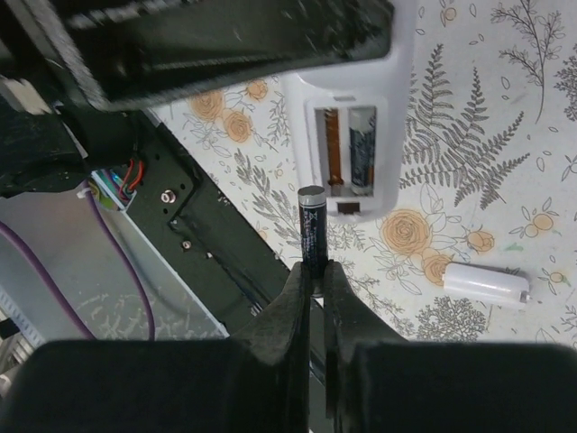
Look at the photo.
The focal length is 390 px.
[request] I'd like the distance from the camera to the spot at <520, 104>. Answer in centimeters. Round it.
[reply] 25 cm
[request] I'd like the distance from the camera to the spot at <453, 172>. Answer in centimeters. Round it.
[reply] 28 cm
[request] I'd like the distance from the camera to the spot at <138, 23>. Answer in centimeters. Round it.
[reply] 11 cm
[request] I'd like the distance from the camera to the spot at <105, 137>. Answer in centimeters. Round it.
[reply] 37 cm
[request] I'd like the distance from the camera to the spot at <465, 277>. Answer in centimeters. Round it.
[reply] 29 cm
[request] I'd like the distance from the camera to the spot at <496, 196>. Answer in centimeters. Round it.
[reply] 27 cm
